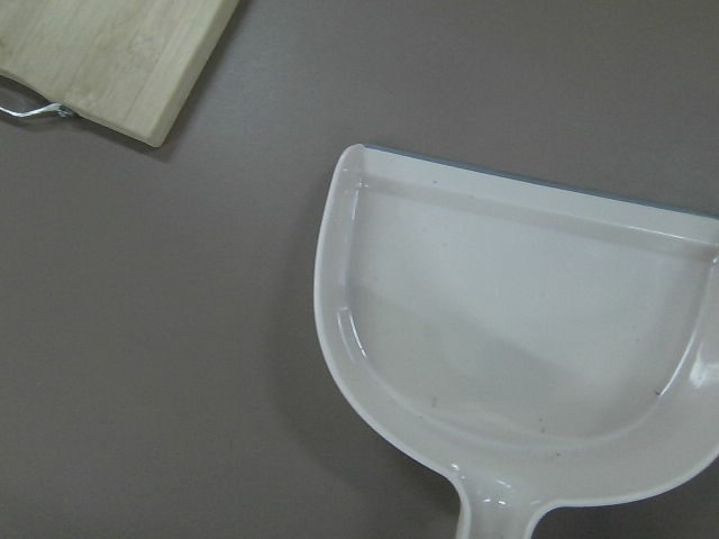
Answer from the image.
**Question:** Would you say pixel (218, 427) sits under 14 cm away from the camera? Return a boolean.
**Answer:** False

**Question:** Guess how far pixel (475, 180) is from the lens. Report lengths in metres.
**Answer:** 0.31

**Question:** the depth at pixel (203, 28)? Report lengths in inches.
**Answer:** 13

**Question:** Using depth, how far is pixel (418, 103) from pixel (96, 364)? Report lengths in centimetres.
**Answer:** 25

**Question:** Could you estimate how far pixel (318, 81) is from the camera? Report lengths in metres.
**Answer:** 0.33

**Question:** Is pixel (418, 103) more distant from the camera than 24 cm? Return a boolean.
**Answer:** True

